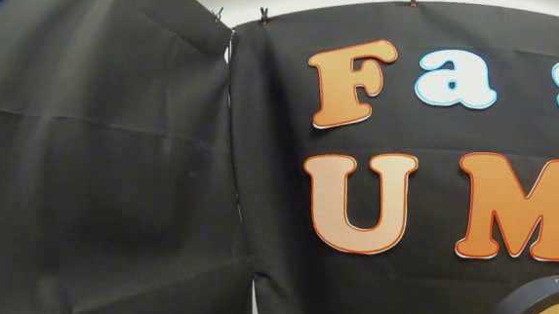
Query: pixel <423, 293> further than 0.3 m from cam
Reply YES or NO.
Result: YES
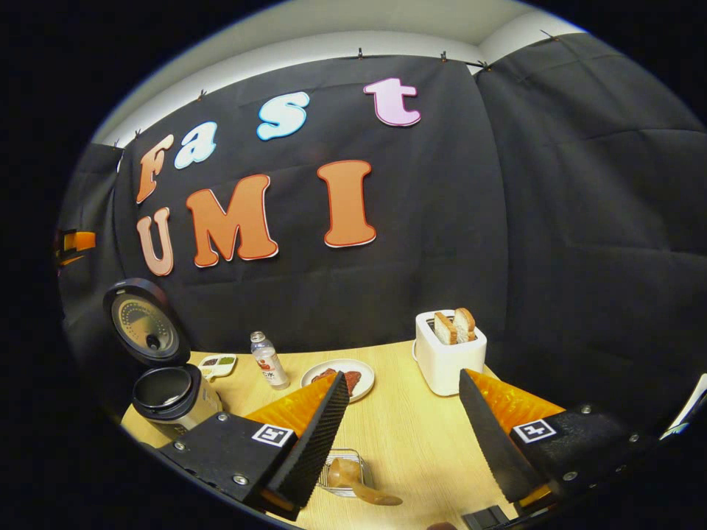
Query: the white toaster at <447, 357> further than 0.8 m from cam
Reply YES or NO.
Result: NO
